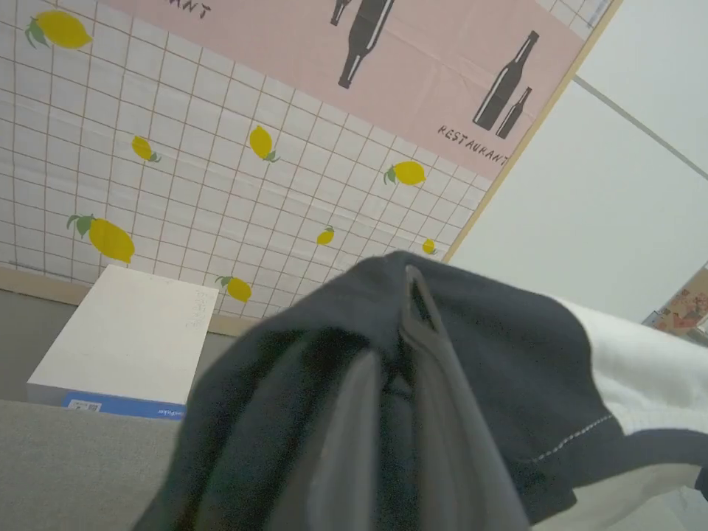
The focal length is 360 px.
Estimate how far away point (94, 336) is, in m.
0.594
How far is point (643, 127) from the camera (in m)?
0.888
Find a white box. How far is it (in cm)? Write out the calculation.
Position in the image: (123, 339)
Edge pixels: (61, 330), (197, 364)
Apparent size = sqrt((197 - 61)^2 + (364 - 330)^2) = 140 px
True size ≈ 22.0 cm
Distance = focal length * true size / apparent size = 360 * 22.0 / 140 = 56.6 cm
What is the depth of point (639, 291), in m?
1.284
